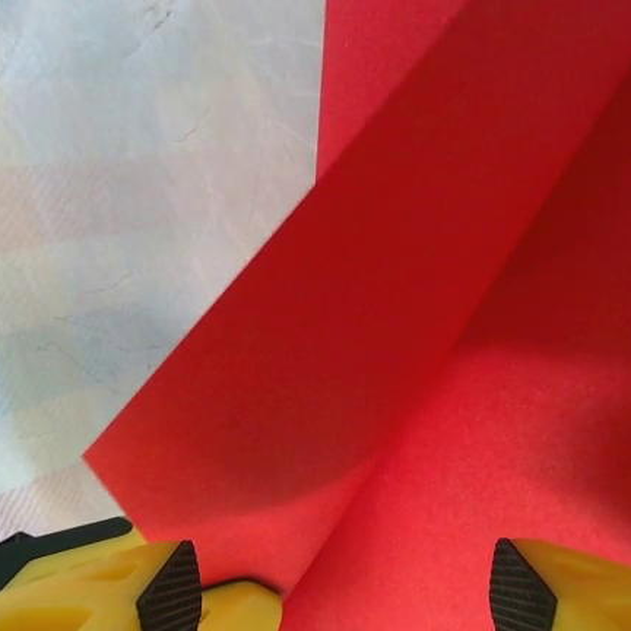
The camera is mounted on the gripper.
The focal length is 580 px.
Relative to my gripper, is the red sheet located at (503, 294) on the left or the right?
Right!

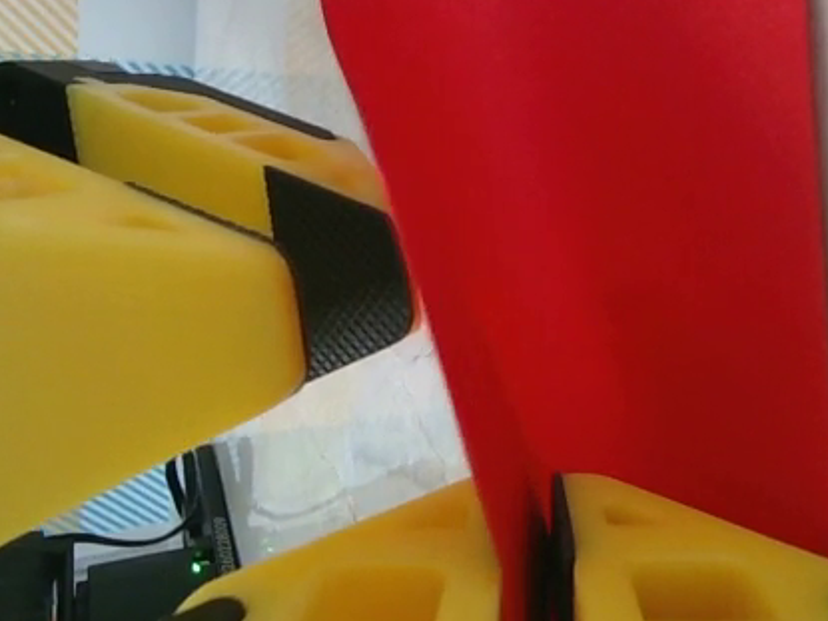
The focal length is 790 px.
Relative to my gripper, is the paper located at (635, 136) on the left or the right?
Right!

